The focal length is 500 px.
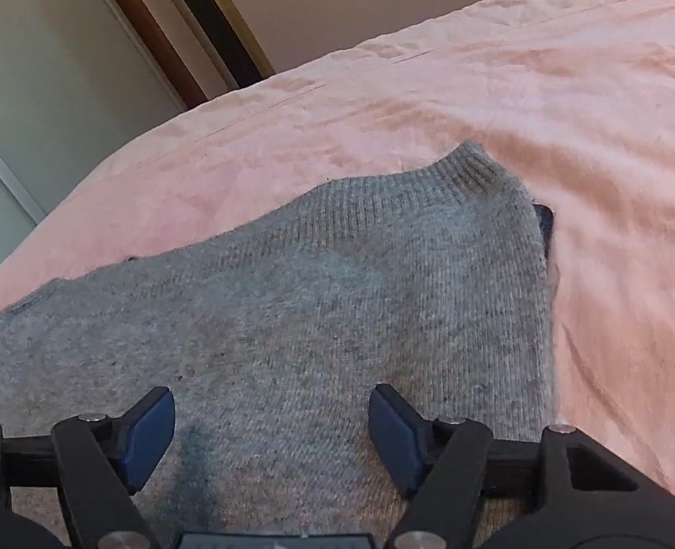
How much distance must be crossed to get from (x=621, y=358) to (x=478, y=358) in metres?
0.049

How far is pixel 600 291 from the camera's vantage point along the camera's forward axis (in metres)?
0.163

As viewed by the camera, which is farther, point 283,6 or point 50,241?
point 283,6

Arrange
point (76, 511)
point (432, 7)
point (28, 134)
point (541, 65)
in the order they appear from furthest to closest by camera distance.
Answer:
1. point (432, 7)
2. point (28, 134)
3. point (541, 65)
4. point (76, 511)

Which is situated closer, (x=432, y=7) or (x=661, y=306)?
(x=661, y=306)

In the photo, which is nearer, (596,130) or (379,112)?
(596,130)

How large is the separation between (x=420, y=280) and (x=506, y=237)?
1.40 inches

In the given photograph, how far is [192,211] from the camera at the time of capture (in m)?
0.429

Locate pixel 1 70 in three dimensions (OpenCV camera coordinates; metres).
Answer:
(-0.774, -0.491, 0.927)

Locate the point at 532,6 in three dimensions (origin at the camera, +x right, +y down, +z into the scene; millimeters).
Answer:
(212, -278, 451)

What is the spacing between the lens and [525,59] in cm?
35.1

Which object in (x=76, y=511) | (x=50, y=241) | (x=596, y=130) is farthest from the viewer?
(x=50, y=241)

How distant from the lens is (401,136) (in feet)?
1.155

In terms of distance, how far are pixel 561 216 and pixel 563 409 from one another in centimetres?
9.4

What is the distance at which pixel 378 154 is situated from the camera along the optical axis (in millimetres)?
339

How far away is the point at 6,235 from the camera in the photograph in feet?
2.871

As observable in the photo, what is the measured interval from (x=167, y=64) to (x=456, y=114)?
1407 mm

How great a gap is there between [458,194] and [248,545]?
180mm

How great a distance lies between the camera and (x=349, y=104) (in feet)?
1.475

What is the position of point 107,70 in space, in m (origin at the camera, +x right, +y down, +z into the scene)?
(-0.645, -0.596, 1.267)

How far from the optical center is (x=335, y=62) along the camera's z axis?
590 millimetres

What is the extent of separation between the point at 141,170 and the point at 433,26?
0.416m

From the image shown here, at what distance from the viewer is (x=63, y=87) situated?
3.615 feet
